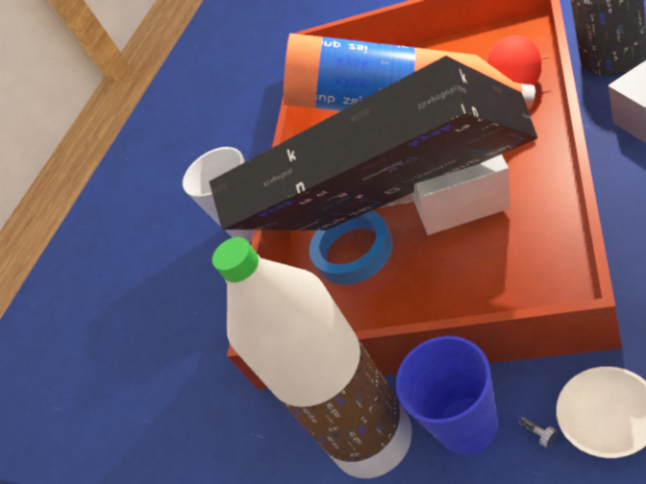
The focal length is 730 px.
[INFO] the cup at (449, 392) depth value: 72 cm
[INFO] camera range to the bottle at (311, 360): 57 cm
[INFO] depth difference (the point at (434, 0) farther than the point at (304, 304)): 53 cm
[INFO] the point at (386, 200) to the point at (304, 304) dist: 32 cm
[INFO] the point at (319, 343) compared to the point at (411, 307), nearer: the point at (319, 343)
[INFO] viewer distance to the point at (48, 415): 95 cm
